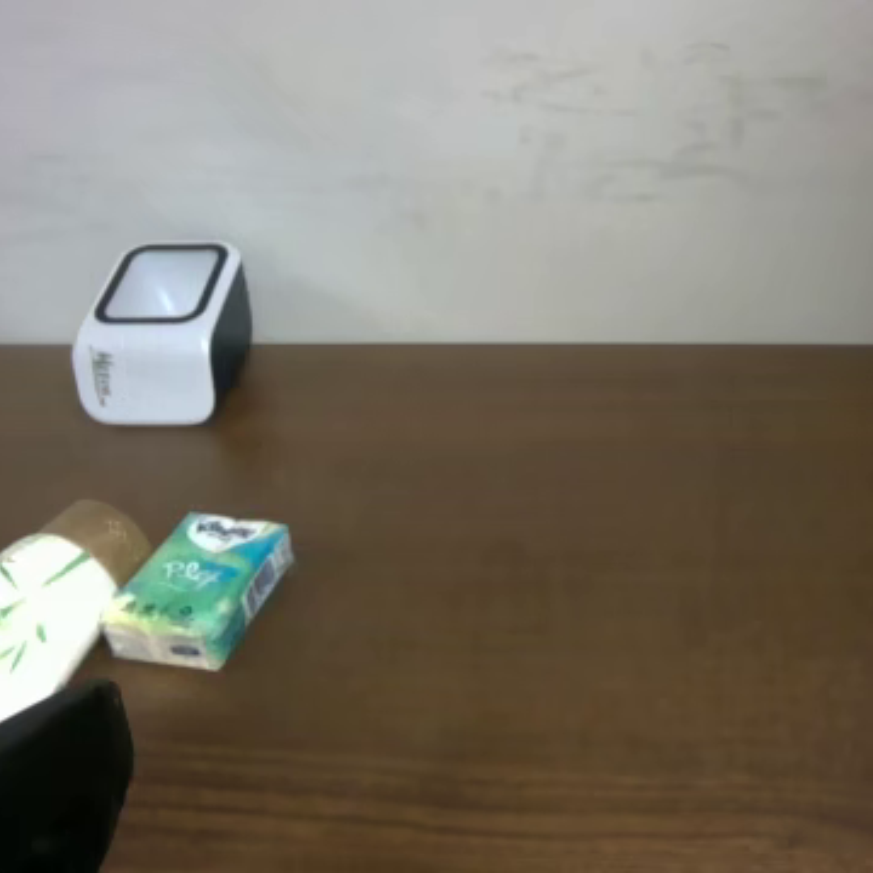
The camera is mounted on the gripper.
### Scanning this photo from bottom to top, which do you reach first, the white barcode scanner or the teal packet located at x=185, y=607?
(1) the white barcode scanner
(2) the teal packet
(2) the teal packet

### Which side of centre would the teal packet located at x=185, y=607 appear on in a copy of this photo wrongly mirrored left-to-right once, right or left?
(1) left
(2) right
(2) right

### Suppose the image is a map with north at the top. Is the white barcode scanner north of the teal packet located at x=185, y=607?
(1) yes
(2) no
(1) yes

